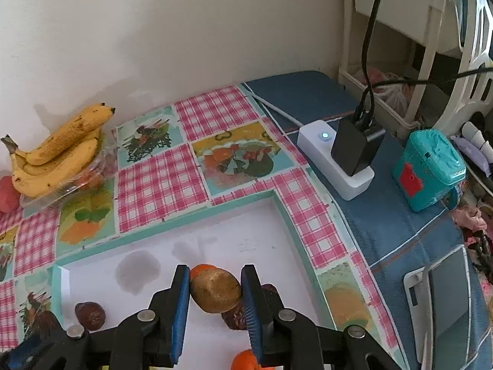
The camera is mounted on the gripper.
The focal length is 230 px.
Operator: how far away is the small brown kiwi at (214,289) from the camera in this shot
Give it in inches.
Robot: 4.2in
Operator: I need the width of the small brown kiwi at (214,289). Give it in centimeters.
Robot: 2.3cm
